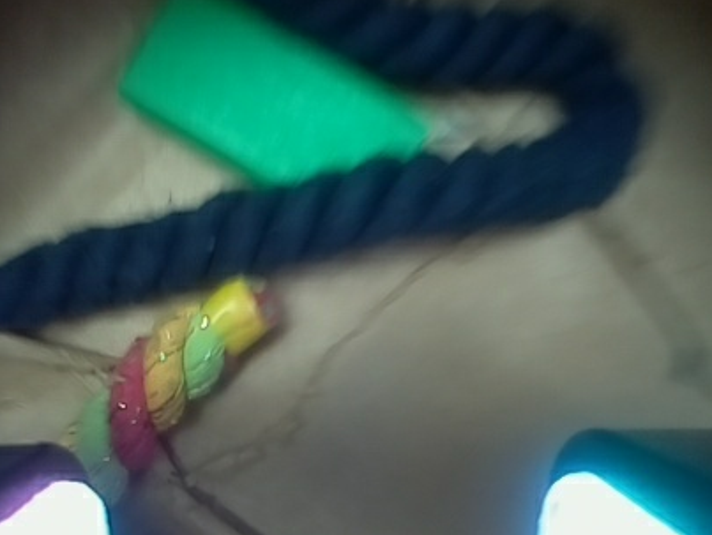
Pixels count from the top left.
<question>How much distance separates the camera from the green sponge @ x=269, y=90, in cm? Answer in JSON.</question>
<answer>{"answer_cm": 11.8}</answer>
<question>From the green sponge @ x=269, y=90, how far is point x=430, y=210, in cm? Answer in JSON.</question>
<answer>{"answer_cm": 4.2}</answer>
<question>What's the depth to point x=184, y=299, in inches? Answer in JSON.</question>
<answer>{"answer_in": 4.6}</answer>
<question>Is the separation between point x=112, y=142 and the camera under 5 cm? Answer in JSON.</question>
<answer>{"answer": false}</answer>
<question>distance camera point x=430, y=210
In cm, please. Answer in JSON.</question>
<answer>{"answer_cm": 10.8}</answer>
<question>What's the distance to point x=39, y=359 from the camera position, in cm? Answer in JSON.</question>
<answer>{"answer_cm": 11.8}</answer>
